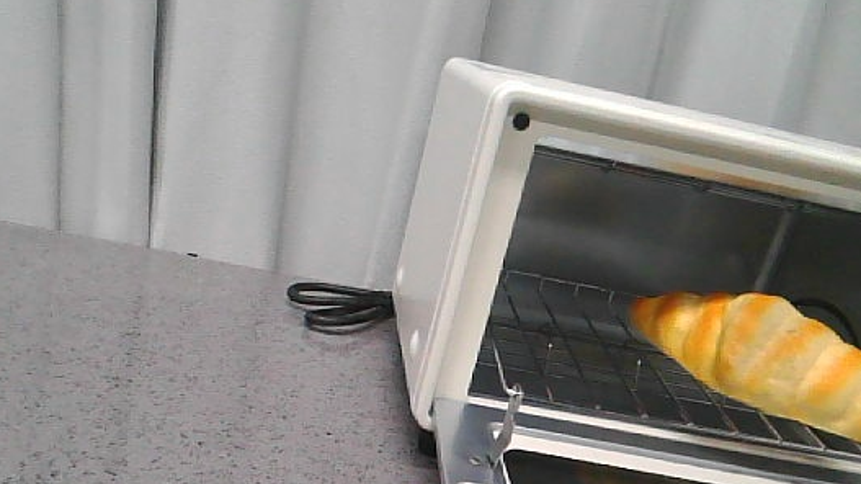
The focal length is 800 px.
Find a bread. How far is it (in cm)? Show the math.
Location: (763, 354)
Endpoints: (763, 409), (803, 316)
Size in pixels = √((803 − 763)² + (409 − 316)²) = 101 px
Physical size ≈ 5.3 cm
Depth = focal length × physical size ÷ size in pixels = 800 × 5.3 ÷ 101 = 42.0 cm
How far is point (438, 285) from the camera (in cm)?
41.2
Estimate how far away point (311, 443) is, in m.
0.441
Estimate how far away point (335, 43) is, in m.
0.647
